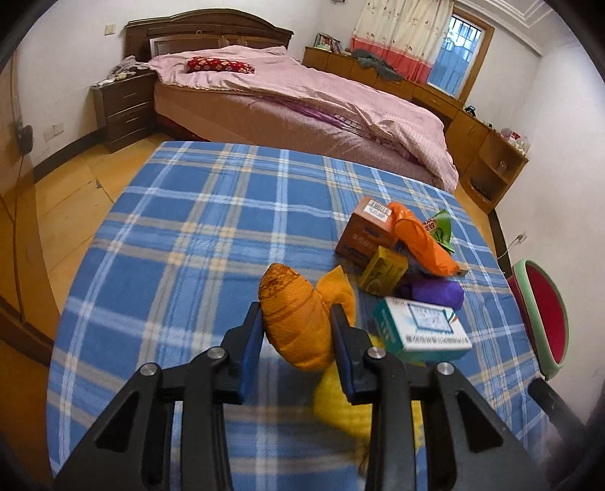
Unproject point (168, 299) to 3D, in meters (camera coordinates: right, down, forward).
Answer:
(-0.098, 0.037, 0.152)

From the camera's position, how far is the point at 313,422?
0.120 meters

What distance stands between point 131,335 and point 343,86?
1.788 meters

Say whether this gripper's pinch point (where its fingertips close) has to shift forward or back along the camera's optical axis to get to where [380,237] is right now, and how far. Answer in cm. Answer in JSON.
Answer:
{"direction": "forward", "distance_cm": 5.4}

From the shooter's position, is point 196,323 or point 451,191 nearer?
point 196,323

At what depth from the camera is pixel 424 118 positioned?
126.6 centimetres

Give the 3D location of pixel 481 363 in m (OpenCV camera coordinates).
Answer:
(0.190, 0.120, 0.165)

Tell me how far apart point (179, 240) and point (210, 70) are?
56.10 inches

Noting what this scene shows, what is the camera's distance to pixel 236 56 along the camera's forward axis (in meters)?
1.346

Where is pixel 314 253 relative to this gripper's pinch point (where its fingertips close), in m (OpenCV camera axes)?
(0.014, -0.032, 0.083)

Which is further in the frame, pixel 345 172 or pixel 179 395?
pixel 345 172

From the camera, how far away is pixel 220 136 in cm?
104.6

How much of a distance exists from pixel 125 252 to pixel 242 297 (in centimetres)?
11.7

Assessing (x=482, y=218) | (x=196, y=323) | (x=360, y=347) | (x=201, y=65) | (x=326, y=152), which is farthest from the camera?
(x=482, y=218)

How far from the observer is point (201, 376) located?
0.063 meters

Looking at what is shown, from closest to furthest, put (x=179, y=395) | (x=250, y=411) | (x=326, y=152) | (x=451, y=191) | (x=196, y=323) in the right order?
(x=179, y=395) < (x=250, y=411) < (x=196, y=323) < (x=451, y=191) < (x=326, y=152)

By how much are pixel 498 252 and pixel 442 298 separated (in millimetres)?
1913

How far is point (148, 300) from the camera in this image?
14.6 cm

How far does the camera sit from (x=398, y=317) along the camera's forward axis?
5.85 inches

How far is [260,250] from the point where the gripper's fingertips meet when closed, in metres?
0.086

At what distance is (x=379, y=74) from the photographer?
2.228 meters

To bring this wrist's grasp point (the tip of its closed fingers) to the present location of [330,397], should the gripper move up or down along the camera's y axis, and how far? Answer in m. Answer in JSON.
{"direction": "down", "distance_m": 0.046}

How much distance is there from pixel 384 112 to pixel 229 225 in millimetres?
1137

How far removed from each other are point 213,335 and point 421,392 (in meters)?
0.132

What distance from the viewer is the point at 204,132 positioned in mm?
1083

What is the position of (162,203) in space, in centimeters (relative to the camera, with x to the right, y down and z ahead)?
(-14.5, -4.9, 21.2)
